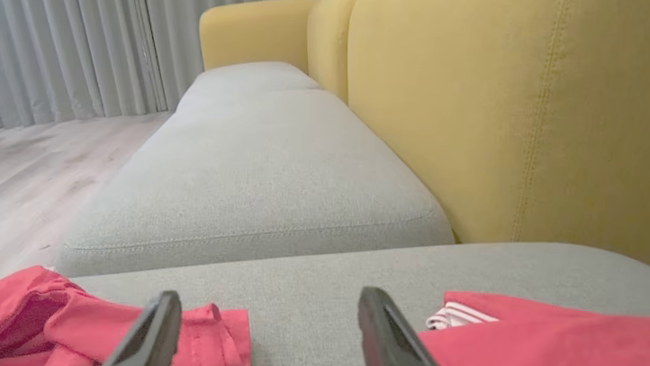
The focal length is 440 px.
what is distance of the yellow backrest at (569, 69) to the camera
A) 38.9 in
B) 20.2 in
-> B) 20.2 in
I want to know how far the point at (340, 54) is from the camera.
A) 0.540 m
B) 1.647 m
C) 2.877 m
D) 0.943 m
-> B) 1.647 m
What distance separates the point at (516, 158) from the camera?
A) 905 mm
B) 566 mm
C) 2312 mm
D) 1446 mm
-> B) 566 mm
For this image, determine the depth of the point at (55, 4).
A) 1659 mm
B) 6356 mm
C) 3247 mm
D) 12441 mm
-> C) 3247 mm
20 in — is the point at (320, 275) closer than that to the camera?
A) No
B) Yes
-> B) Yes
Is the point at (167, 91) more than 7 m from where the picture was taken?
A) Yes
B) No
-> B) No
